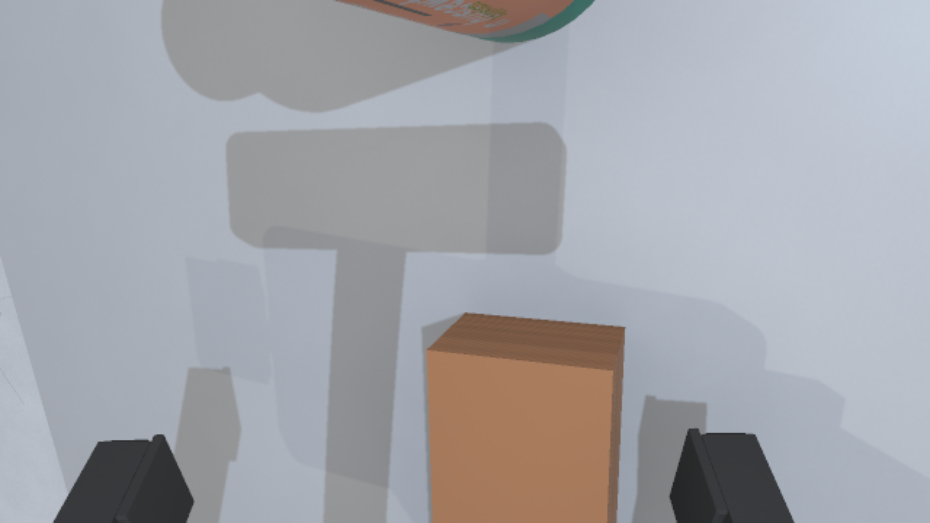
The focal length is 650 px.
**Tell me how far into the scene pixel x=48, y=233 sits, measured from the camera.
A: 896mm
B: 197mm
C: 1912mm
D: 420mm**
B

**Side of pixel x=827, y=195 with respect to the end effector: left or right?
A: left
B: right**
B

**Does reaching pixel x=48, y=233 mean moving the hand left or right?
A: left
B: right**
A

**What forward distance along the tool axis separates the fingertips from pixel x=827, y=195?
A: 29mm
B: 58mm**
A

